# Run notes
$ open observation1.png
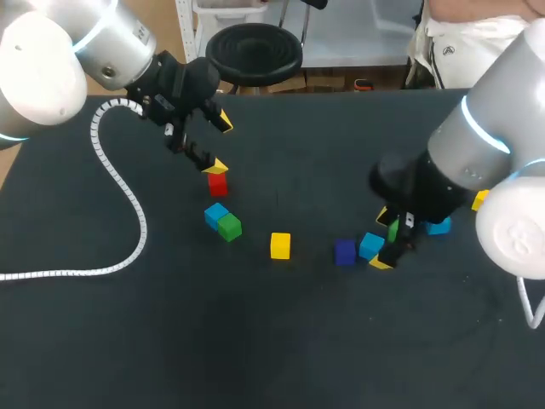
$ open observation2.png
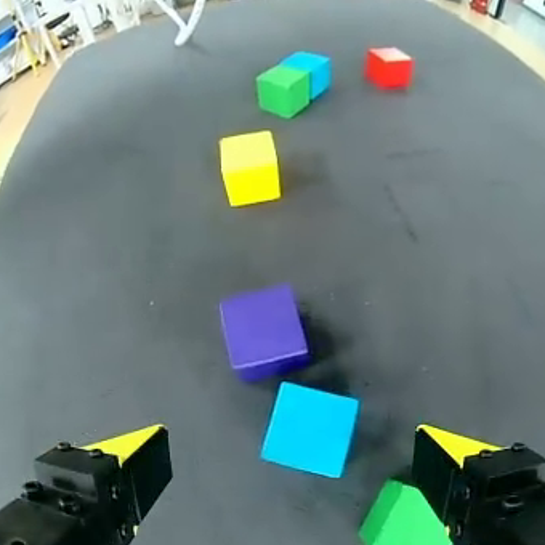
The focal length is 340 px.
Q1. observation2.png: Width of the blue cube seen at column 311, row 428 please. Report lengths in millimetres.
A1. Approx. 30 millimeters

